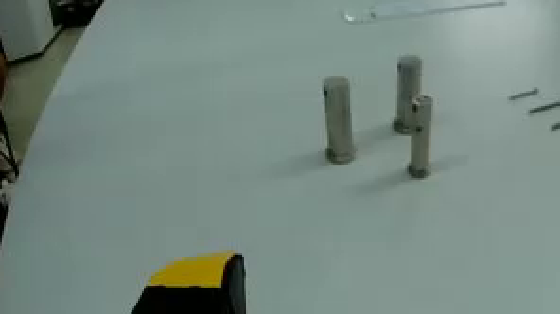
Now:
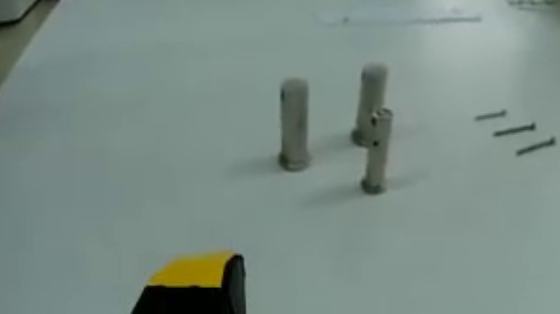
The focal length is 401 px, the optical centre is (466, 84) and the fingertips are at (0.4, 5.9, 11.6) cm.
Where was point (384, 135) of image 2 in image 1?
[426, 120]
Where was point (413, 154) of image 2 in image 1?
[452, 138]
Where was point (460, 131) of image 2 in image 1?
[496, 112]
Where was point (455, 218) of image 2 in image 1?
[498, 196]
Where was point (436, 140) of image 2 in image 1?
[473, 123]
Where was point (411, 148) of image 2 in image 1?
[450, 132]
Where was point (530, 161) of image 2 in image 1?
out of view
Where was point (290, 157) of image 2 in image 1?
[336, 151]
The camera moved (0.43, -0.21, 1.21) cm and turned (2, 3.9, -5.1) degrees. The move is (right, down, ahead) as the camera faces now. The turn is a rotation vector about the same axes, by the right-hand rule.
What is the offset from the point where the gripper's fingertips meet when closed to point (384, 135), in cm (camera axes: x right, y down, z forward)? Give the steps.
In image 1: (426, 120)
Lens distortion: small
Without the rotation = (426, 120) rotated by (-2, -3.9, 5.1) degrees = (394, 130)
Parallax in x = 394 - 384 = 10 px
Pixels from centre = 394 - 466 = -72 px
Depth = (focal length · move right - pixels from centre · move ahead) / parallax = (401 · 0.43 - (-72) · 1.21) / 10 = (172.43 - (-87.12)) / 10 = 259.55 / 10 = 26.0 cm
Right of the camera = (x - centre x) · depth / focal length = (384 - 466) · 26.0 / 401 = -5.3 cm
Down from the camera = (y - centre y) · depth / focal length = (135 - 84) · 26.0 / 401 = 3.3 cm
Offset = (right, down, depth) - fingertips = (-5.3, 3.3, 26.0) - (0.4, 5.9, 11.6) = (-5.7, -2.6, 14.4) cm
Is that point where the fingertips would close? no
